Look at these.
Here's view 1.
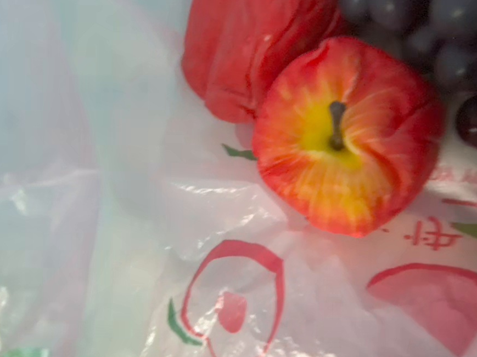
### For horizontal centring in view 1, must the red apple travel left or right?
Left.

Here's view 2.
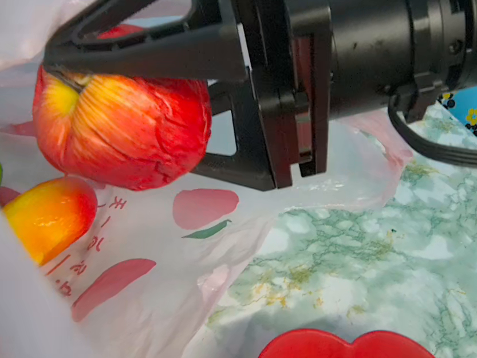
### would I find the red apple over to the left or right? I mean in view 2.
Left.

